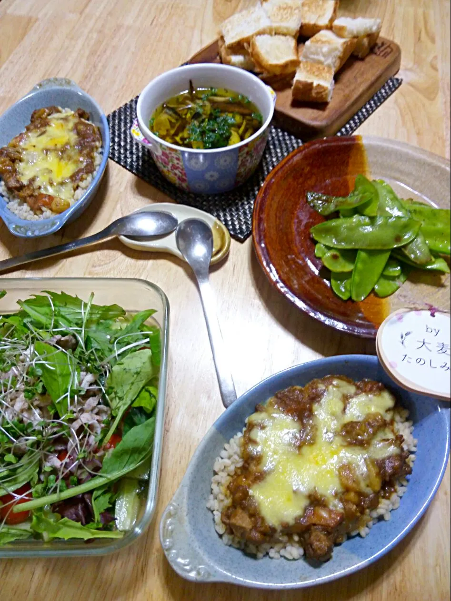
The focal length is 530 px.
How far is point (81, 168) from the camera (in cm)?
48.8
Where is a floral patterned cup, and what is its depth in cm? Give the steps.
Pixel: (210, 160)
Edges: (199, 64), (209, 193)
Apparent span = sqrt((209 - 199)^2 + (193 - 64)^2) = 129 px
Actual span: about 11.9 cm
Distance = focal length * actual span / apparent span = 530 * 11.9 / 129 = 48.9 cm
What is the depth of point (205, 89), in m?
0.52
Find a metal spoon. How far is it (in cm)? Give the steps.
Pixel: (199, 264)
Edges: (190, 221), (229, 404)
Apparent span = sqrt((229 - 190)^2 + (404 - 221)^2) = 187 px
Actual span: about 16.8 cm
Distance = focal length * actual span / apparent span = 530 * 16.8 / 187 = 47.6 cm
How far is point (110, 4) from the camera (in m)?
0.62
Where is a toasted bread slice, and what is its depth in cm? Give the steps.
Pixel: (328, 49)
Edges: (302, 51), (355, 47)
Apparent span = sqrt((355 - 302)^2 + (51 - 47)^2) = 53 px
Actual span: about 5.4 cm
Distance = focal length * actual span / apparent span = 530 * 5.4 / 53 = 54.0 cm
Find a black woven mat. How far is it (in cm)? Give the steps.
Pixel: (237, 197)
Edges: (115, 161), (398, 86)
Apparent span = sqrt((398 - 115)^2 + (161 - 86)^2) = 293 px
Actual span: about 29.4 cm
Distance = focal length * actual span / apparent span = 530 * 29.4 / 293 = 53.2 cm
